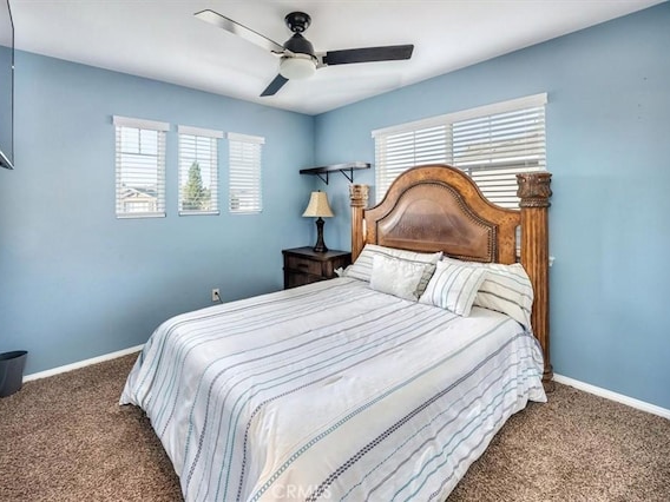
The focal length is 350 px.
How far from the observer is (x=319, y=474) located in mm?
1084

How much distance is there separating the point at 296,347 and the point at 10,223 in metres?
2.54

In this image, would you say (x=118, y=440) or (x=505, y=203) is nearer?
(x=118, y=440)

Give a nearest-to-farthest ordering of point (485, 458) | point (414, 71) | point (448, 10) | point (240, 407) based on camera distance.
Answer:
point (240, 407)
point (485, 458)
point (448, 10)
point (414, 71)

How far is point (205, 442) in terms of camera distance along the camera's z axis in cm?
149

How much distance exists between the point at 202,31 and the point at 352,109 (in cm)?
205

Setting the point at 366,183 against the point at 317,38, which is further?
the point at 366,183

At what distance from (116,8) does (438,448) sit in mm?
3045

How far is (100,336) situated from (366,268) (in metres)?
2.52

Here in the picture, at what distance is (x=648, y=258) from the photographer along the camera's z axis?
2.28 m

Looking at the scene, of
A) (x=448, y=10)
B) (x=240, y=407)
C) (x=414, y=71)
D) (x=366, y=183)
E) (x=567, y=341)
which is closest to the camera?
(x=240, y=407)

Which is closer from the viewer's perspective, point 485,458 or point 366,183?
point 485,458

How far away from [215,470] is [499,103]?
3169mm

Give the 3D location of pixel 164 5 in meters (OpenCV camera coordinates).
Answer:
(-1.05, -1.52, 2.12)

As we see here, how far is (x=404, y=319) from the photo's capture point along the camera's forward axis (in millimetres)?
2321

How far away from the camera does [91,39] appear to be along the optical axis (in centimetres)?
251

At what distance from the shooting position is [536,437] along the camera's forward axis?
2043 millimetres

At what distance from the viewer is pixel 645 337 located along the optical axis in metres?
2.33

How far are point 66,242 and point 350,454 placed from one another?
299 cm

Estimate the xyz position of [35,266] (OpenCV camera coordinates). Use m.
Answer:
(-2.42, 0.13, 2.76)

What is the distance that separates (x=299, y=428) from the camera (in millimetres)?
1206

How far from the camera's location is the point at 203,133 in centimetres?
364

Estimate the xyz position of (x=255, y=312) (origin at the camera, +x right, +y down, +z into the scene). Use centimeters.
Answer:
(-55, 43, 240)
